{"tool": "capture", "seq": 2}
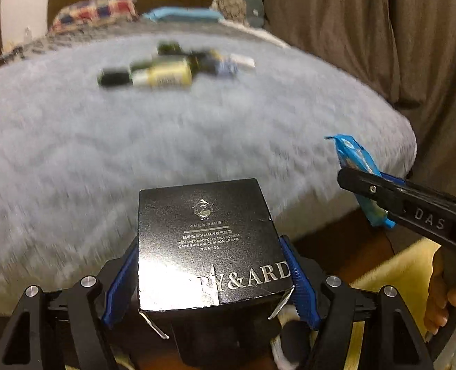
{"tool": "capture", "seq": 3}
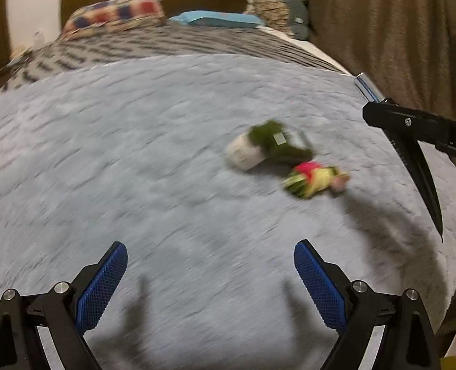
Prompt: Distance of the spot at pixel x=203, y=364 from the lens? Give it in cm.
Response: 9.6

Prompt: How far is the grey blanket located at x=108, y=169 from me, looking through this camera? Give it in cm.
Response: 18.9

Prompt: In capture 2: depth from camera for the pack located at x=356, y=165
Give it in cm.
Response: 15.6

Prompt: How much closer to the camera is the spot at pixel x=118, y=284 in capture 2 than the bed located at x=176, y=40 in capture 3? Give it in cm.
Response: 57.1

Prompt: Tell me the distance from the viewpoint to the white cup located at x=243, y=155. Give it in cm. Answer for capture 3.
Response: 19.9

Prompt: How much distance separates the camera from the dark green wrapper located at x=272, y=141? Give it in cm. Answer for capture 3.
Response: 19.0

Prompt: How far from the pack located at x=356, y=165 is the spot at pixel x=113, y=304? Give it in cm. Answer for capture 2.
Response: 18.7

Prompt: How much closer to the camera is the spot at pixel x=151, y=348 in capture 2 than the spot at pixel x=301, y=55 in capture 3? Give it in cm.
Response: 36.6

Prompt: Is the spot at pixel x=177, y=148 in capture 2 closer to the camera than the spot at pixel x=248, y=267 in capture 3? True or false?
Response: false

